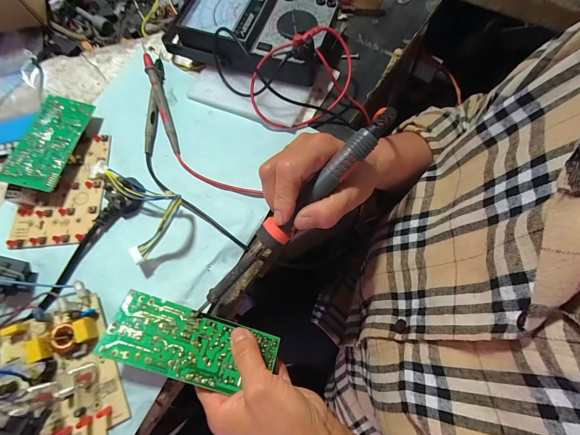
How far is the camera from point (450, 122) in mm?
333

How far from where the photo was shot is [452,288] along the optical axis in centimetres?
22.7

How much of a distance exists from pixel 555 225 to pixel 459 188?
113mm

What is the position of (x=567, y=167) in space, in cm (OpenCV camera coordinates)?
(13.8, -2.5, 14.4)

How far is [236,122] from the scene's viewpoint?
338mm

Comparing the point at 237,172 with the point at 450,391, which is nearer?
the point at 450,391

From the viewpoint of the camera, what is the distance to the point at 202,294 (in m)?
0.273

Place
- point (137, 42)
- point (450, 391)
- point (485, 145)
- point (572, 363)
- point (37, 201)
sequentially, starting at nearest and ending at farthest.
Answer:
1. point (572, 363)
2. point (450, 391)
3. point (485, 145)
4. point (37, 201)
5. point (137, 42)

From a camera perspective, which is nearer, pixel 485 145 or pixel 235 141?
pixel 485 145

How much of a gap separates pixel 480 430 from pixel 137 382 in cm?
26.3

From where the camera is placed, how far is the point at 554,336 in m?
0.157

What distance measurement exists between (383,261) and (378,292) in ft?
0.110

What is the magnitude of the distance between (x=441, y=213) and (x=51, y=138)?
0.399 metres

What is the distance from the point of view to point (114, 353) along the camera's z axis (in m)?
0.229

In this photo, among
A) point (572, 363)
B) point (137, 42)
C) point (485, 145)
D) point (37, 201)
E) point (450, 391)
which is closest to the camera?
point (572, 363)

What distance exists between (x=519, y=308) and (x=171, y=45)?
1.349ft

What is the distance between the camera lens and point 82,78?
354 millimetres

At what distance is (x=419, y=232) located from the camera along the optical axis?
0.277 meters

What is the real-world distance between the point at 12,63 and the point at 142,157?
8.28 inches

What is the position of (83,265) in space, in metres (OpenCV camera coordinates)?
(-0.201, 0.047, 0.284)

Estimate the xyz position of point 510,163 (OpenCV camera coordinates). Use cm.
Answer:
(15.9, -3.9, 21.0)

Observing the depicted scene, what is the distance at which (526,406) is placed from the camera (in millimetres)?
168

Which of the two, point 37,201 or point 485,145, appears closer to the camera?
point 485,145
